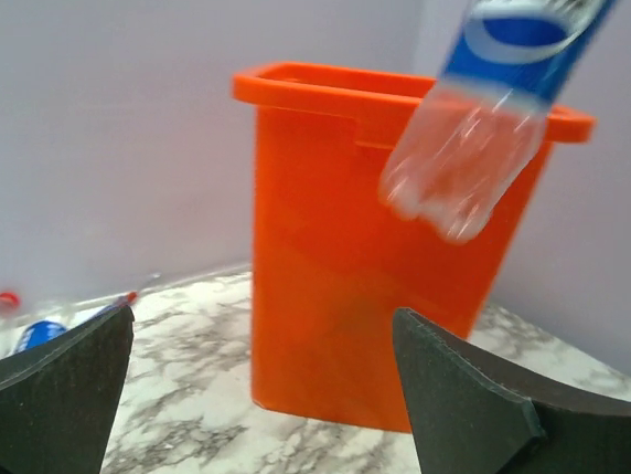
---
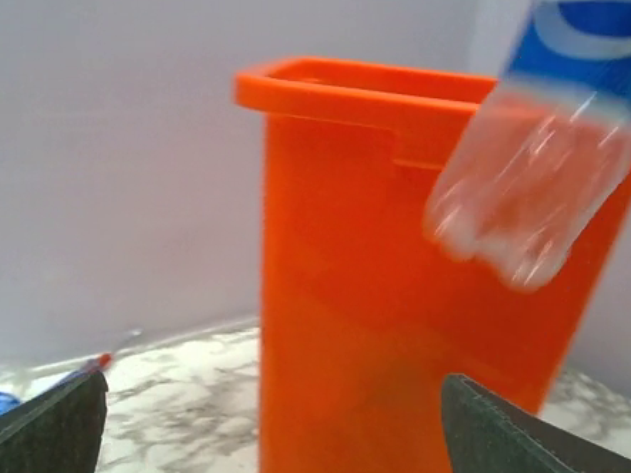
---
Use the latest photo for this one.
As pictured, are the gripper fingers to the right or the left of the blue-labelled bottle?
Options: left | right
left
